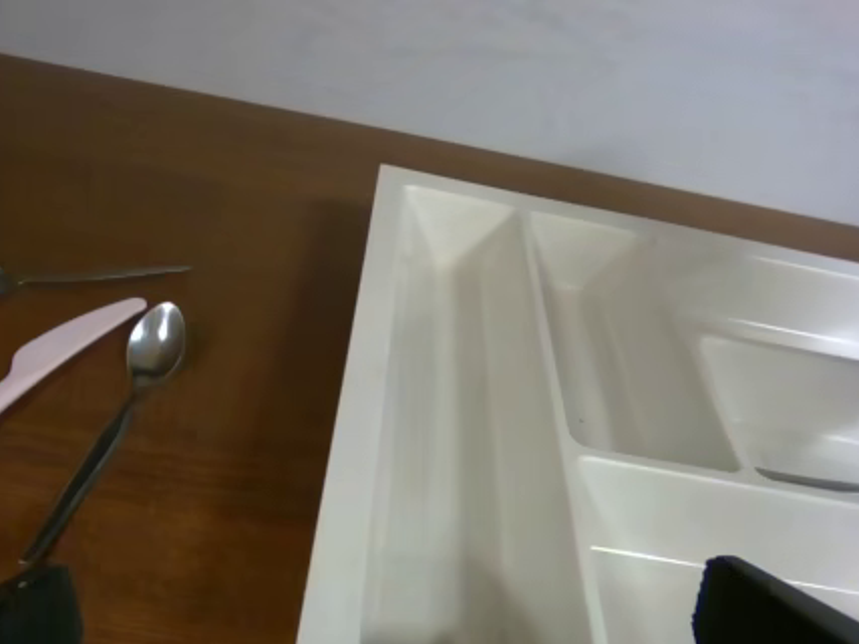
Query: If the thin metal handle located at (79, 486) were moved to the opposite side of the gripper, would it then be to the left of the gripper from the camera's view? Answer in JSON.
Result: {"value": "no"}
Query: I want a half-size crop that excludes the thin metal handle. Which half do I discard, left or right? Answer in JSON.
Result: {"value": "left"}
